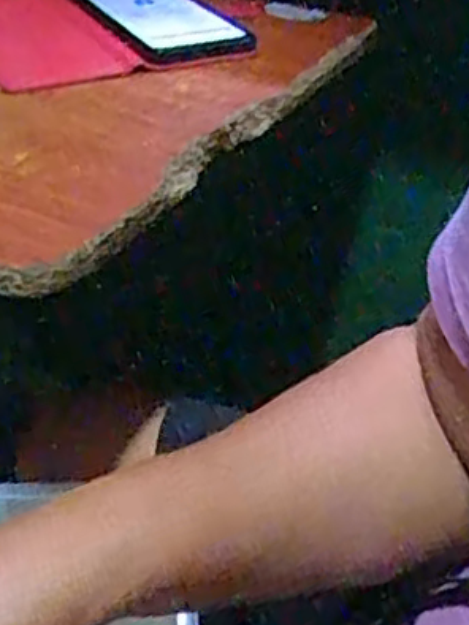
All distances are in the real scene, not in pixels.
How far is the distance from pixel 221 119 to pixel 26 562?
0.287 metres

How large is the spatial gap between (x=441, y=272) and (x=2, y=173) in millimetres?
222

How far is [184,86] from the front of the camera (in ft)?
1.792

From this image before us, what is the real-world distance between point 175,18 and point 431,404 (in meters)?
0.352

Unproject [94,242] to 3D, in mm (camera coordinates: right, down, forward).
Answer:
(-62, -31, 400)

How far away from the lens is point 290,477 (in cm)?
35.7

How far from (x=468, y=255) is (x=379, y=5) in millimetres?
343

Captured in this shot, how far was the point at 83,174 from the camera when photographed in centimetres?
44.4

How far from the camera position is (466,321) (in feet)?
1.103

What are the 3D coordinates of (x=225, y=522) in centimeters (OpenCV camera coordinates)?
(-0.3, 7.4, 33.4)

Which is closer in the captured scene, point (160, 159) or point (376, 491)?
point (376, 491)

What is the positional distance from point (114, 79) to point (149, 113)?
0.164 ft

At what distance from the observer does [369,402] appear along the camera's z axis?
1.270ft

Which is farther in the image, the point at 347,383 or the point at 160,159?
the point at 160,159

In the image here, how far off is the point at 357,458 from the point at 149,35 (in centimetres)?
34.3

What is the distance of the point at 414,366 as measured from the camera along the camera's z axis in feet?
1.308

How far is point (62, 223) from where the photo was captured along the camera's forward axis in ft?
1.351

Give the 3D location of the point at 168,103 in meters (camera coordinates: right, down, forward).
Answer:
(-0.039, -0.122, 0.523)

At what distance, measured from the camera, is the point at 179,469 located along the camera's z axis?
0.350 metres

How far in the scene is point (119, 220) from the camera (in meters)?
0.417
